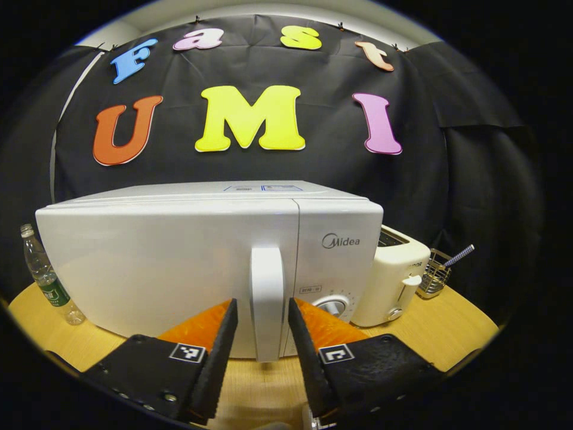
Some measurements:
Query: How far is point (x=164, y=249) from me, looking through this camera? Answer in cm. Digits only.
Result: 11.3
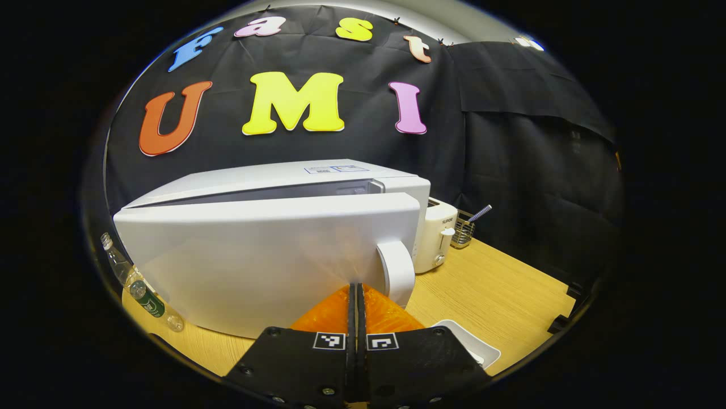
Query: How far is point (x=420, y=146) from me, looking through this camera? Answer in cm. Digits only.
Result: 74.3
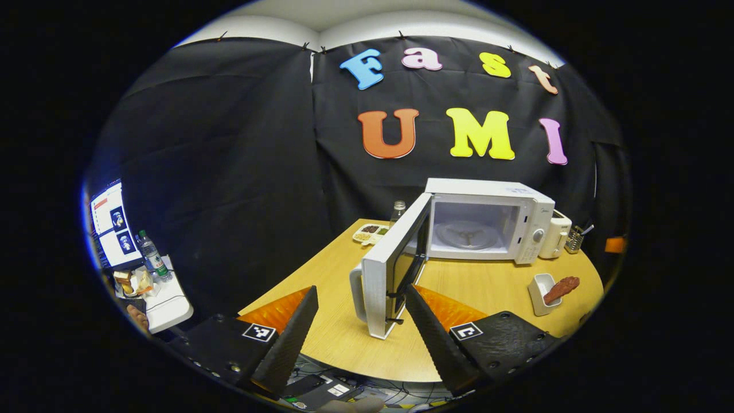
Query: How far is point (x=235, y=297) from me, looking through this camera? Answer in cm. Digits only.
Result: 61.8
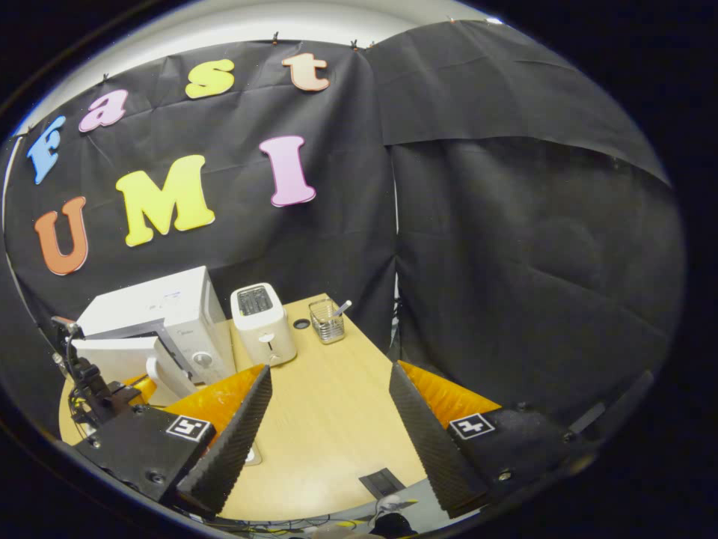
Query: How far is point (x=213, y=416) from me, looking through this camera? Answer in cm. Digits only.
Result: 6.9
